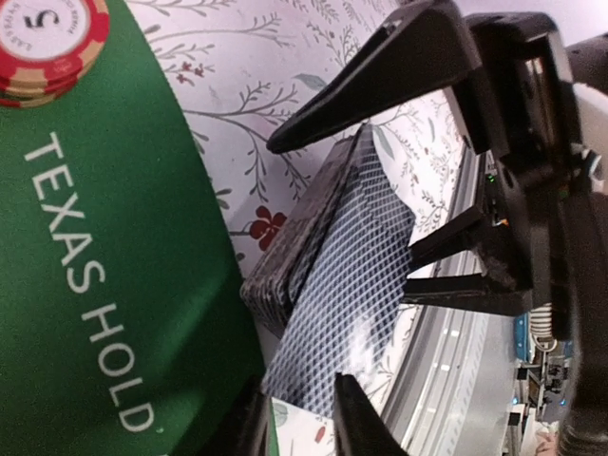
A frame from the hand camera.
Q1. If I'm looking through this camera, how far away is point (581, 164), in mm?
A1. 78 mm

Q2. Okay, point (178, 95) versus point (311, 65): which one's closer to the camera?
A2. point (178, 95)

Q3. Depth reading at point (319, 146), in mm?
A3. 151 mm

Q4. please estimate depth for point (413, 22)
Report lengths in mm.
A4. 68 mm

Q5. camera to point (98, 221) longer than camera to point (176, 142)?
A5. no

